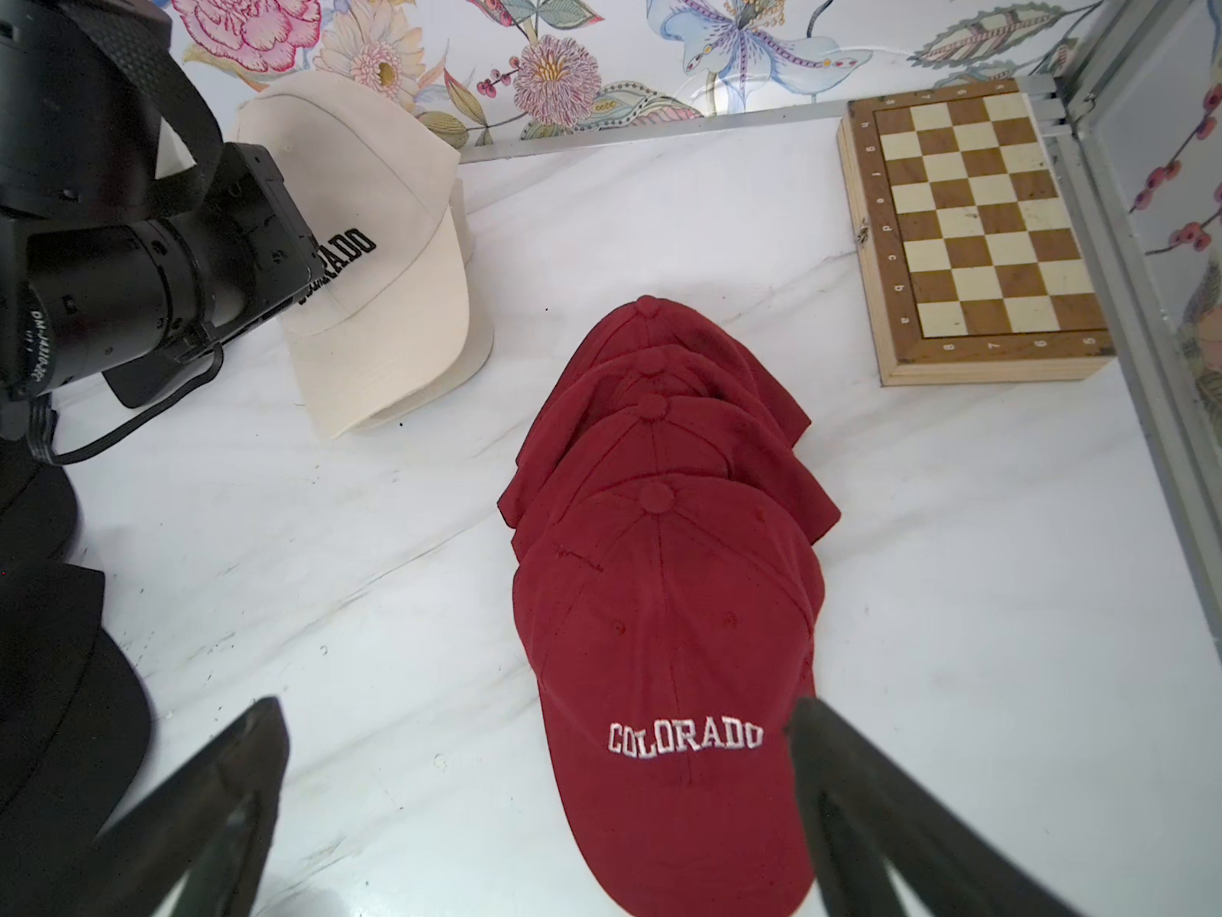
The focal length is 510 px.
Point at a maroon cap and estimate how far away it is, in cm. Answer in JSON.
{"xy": [667, 434], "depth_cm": 26.9}
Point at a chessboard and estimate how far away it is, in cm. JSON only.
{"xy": [977, 281], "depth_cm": 35.7}
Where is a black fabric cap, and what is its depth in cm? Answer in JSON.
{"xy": [4, 685], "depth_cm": 38.2}
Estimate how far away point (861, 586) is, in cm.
33.4
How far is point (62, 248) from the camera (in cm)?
16.4
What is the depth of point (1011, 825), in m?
0.28
